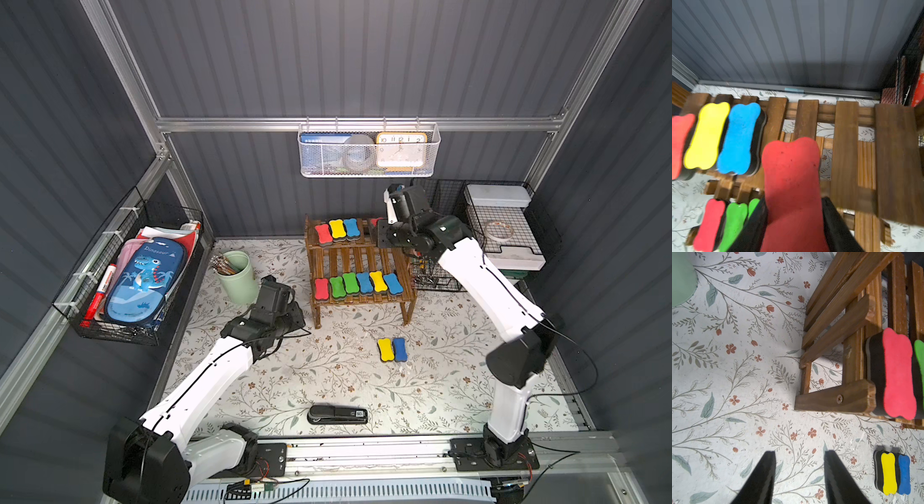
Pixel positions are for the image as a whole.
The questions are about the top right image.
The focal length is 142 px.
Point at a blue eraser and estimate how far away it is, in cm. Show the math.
Position in the image: (740, 139)
Edges: (736, 174), (746, 105)
Size in pixels = sqrt((746 - 736)**2 + (174 - 105)**2) = 70 px
Actual size ~ 6.7 cm
Distance from the camera = focal length * actual size / size in pixels = 142 * 6.7 / 70 = 13.6 cm
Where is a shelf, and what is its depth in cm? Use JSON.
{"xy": [846, 141], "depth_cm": 14.1}
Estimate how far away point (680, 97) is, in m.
0.197
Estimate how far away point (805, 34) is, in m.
0.337
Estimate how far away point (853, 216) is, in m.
0.218
